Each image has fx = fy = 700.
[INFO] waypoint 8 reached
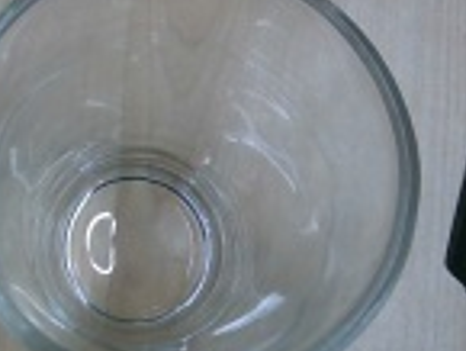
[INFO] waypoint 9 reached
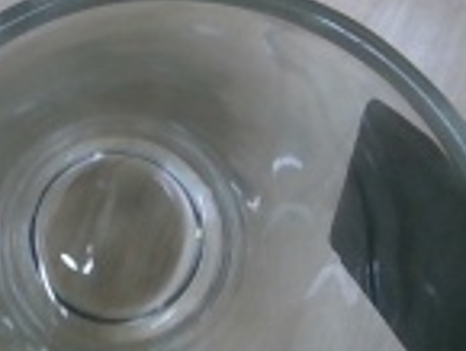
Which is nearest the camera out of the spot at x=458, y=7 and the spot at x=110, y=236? spot at x=110, y=236
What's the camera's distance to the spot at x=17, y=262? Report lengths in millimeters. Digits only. 158
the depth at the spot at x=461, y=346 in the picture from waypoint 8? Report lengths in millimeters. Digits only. 209
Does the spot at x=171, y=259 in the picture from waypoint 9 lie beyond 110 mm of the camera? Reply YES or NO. YES
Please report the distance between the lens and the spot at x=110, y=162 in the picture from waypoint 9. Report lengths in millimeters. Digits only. 165
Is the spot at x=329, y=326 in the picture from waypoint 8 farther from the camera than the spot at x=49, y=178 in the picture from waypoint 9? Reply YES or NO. NO
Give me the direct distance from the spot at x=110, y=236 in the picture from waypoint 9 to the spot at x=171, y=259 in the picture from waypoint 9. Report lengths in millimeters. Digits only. 15
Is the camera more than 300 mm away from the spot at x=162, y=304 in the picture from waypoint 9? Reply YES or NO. NO
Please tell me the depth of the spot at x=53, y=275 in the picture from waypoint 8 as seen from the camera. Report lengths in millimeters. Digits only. 190
